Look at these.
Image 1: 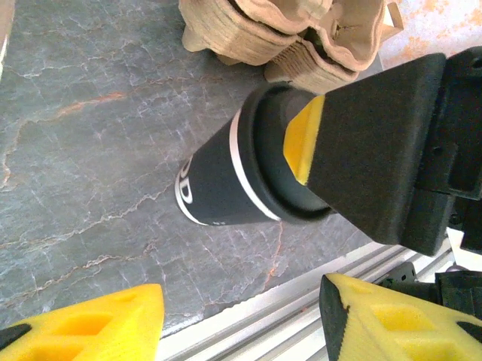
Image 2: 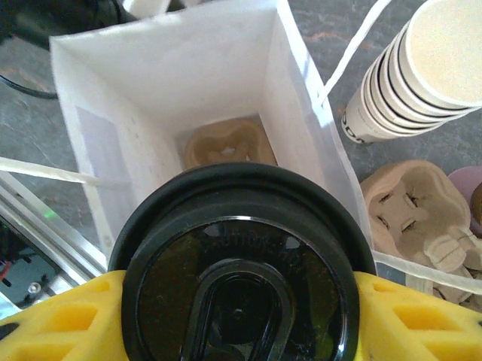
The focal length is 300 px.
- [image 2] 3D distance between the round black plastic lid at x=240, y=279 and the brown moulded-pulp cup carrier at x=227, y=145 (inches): 12.0
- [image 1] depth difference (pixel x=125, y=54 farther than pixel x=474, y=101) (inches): 6.4
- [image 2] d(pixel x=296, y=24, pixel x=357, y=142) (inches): 7.5
